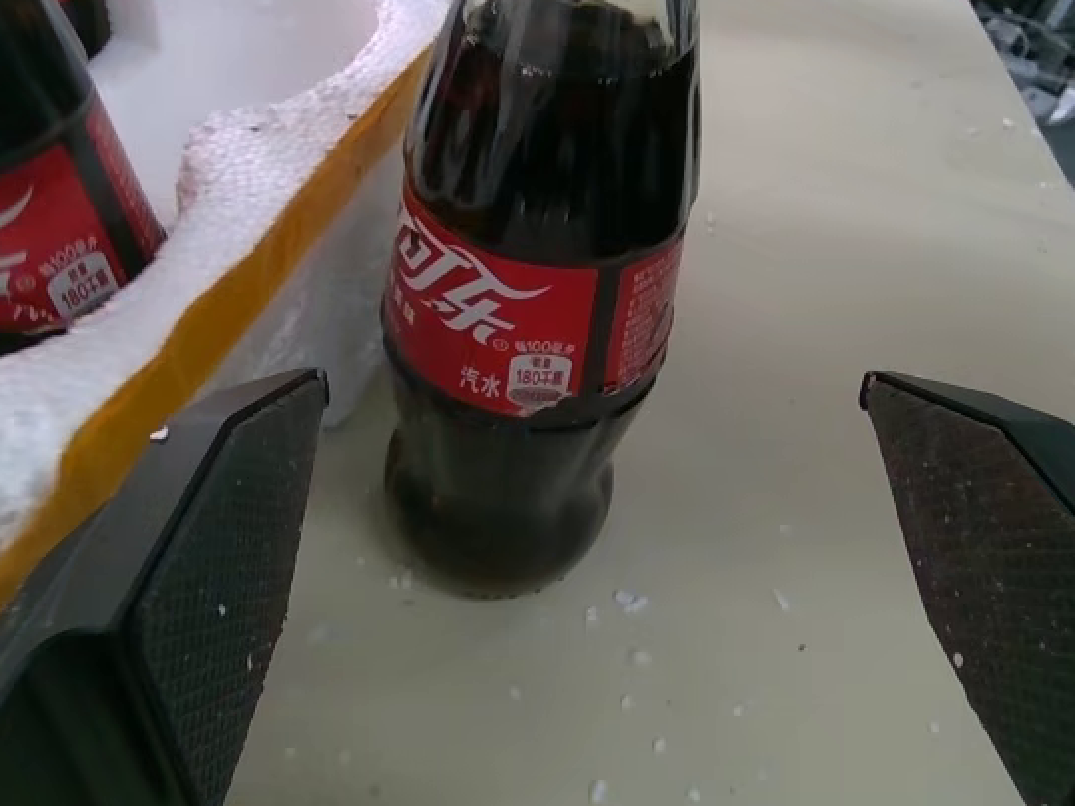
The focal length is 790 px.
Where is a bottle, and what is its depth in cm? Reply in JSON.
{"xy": [553, 128], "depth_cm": 11.3}
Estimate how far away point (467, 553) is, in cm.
17.8
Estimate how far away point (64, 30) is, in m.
0.12
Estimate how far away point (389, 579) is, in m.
0.19
